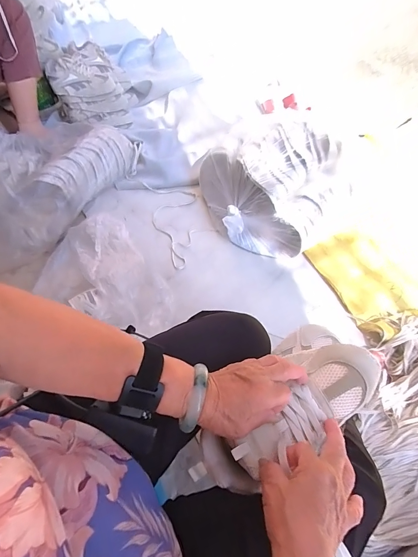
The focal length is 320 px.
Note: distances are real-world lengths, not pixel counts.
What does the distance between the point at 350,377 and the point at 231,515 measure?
19.6cm

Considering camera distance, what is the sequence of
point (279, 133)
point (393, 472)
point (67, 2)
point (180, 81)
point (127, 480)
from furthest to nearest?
point (67, 2) → point (180, 81) → point (279, 133) → point (393, 472) → point (127, 480)

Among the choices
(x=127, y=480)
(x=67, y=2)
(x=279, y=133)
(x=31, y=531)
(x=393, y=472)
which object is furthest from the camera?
(x=67, y=2)

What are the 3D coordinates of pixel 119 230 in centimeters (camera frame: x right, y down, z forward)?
(-23.9, -12.8, 84.4)

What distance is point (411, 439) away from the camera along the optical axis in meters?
0.67

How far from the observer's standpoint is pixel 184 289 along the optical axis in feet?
2.94

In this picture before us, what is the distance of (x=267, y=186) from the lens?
821 millimetres

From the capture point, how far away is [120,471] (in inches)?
11.94

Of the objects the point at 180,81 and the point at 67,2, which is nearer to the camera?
the point at 180,81

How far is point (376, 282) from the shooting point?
0.91m

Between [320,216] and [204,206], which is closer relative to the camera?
[320,216]

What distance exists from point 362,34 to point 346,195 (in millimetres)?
1373

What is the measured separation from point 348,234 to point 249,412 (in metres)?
0.82

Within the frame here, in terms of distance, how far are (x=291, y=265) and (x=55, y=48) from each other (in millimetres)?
1098

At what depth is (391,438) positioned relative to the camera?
0.68 metres

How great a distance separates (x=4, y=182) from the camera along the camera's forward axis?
923 mm

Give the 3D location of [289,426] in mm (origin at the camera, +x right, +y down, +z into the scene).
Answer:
(89, 164, 351)

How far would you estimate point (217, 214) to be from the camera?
3.186 ft

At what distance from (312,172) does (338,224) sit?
0.638 feet

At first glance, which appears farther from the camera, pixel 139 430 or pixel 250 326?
pixel 250 326

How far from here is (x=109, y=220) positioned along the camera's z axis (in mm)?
919

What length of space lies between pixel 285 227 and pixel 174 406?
662 millimetres

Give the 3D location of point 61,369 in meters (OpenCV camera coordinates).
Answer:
(-0.122, 0.075, 0.261)
